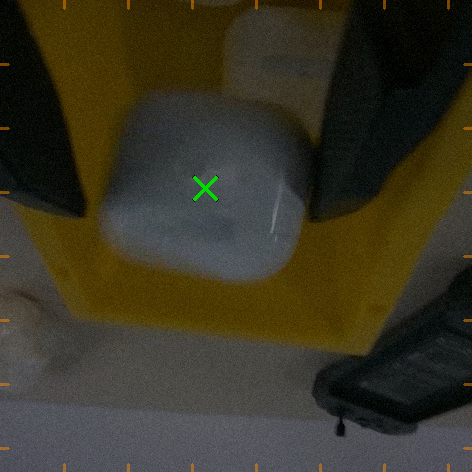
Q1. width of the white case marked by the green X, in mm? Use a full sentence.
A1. The width of the white case marked by the green X is 47 mm.

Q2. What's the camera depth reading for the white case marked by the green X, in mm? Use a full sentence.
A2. Looking through the camera, the white case marked by the green X is about 88 mm away.

